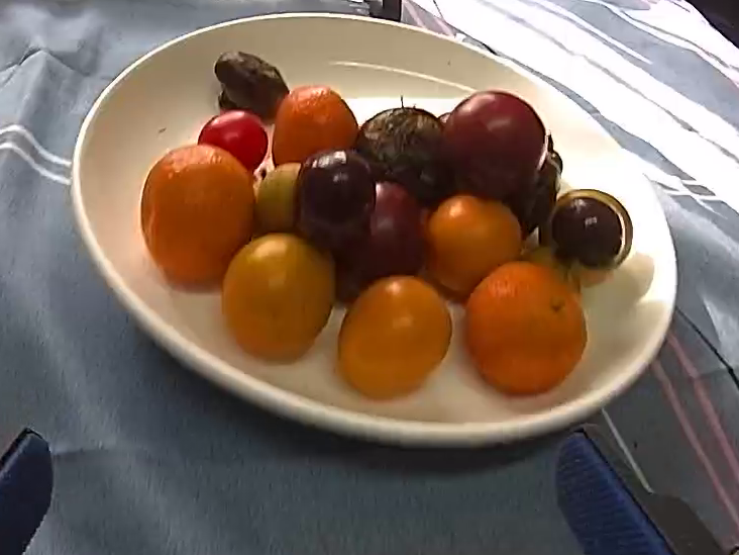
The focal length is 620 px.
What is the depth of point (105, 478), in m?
0.163
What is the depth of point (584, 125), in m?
0.298
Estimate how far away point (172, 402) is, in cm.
19.5
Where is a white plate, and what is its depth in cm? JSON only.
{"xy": [379, 65], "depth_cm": 33.4}
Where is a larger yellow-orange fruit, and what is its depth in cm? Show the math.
Pixel: (199, 193)
Opposite edges: (196, 145), (196, 286)
Apparent size = 286 - 145 = 141 px
Physical size ≈ 4.8 cm
Distance = focal length * physical size / apparent size = 620 * 4.8 / 141 = 21.1 cm
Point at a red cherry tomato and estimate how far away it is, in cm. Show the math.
Pixel: (221, 128)
Opposite edges: (210, 120), (267, 151)
Apparent size = sqrt((267 - 210)^2 + (151 - 120)^2) = 65 px
Physical size ≈ 2.7 cm
Distance = focal length * physical size / apparent size = 620 * 2.7 / 65 = 25.8 cm
